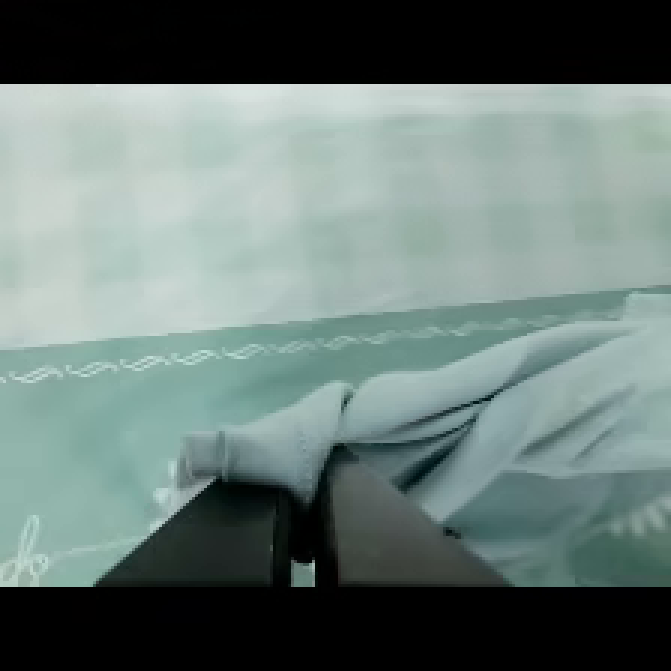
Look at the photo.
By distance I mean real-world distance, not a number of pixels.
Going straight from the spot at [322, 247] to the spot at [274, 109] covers 10.9 cm.
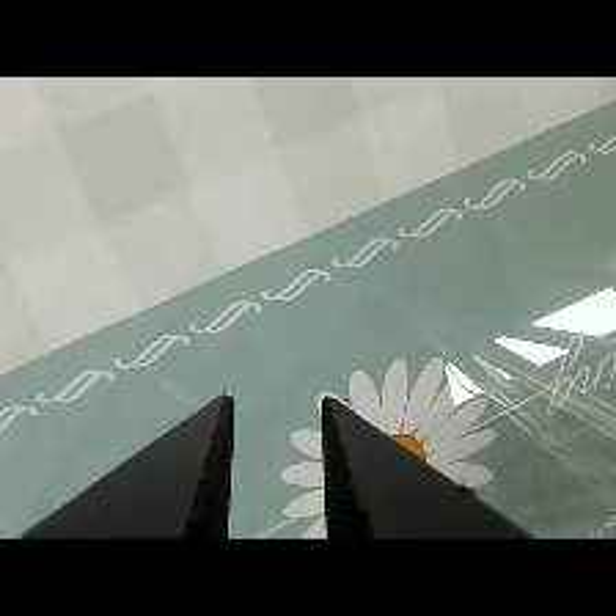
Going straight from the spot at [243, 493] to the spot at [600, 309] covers 20.7 cm.
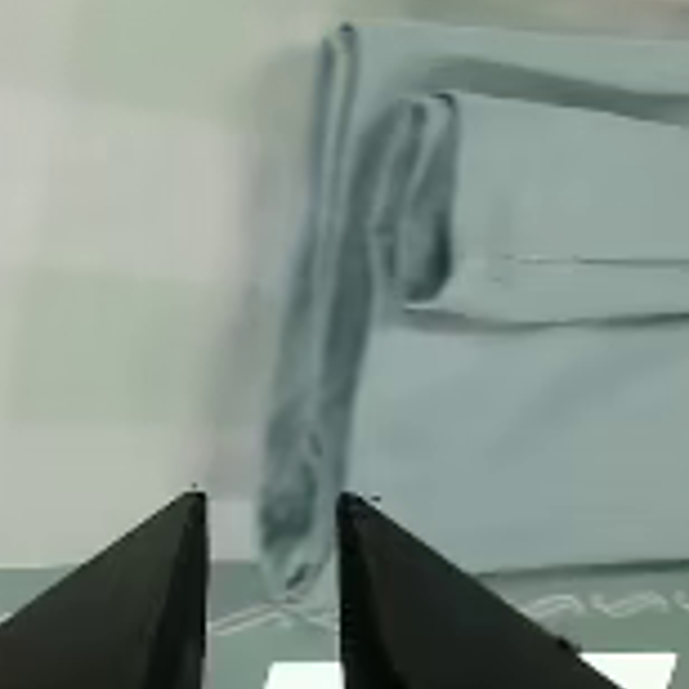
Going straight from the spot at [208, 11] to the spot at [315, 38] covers 2.6 cm.
